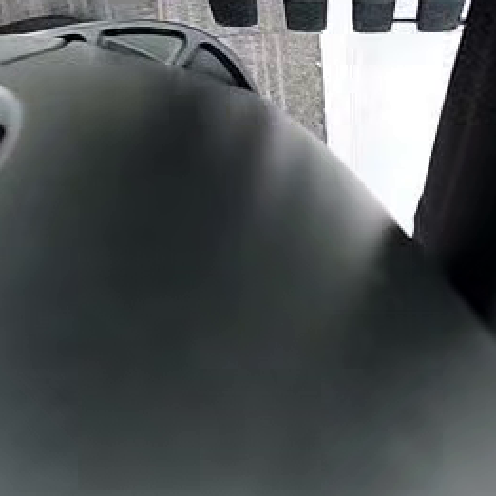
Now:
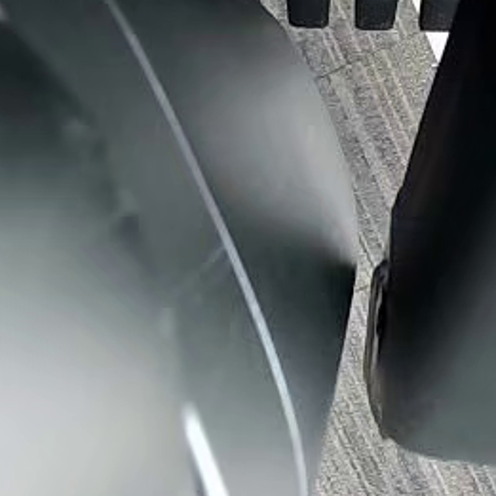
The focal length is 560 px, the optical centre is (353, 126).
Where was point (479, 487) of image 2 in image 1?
hidden
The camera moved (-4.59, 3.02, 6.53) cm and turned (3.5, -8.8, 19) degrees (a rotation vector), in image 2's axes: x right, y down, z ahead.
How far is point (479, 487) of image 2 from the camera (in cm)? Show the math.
Match in image 1: hidden, so can't triangulate
Estimated depth ≈ 59.1 cm
